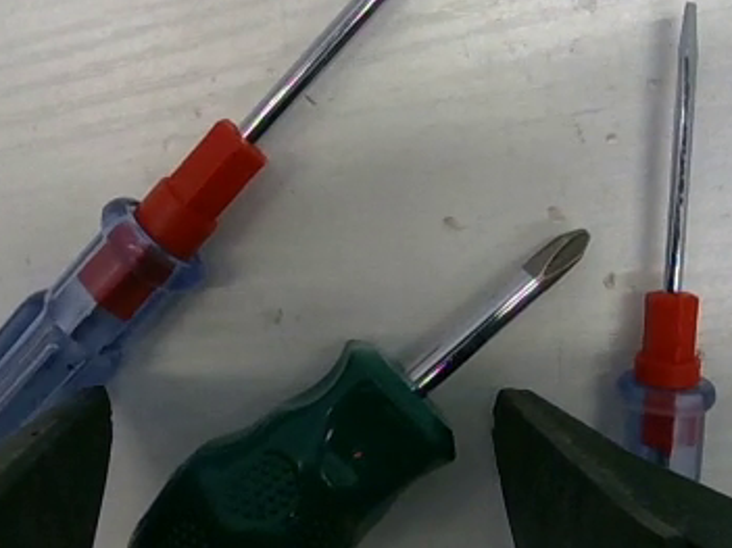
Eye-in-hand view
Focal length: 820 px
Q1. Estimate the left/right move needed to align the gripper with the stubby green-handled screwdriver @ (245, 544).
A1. 0.9cm left

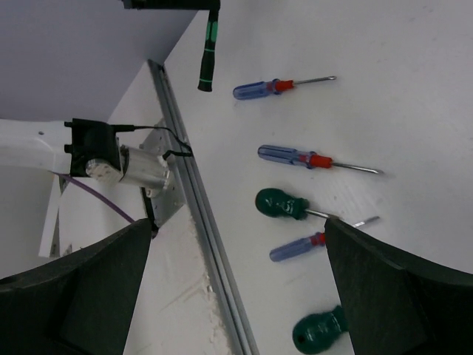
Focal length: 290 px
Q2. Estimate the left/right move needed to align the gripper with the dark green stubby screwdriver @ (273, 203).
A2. 4.0cm right

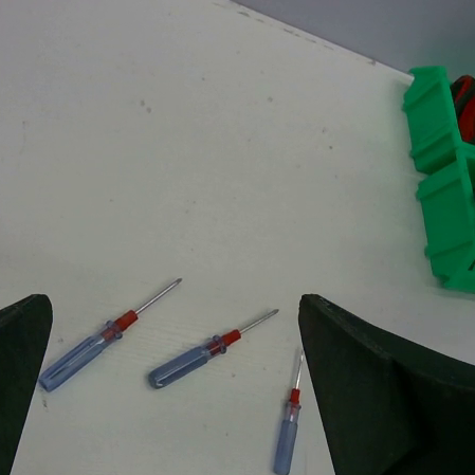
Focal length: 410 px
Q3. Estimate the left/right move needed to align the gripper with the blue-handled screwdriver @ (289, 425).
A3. 10.5cm right

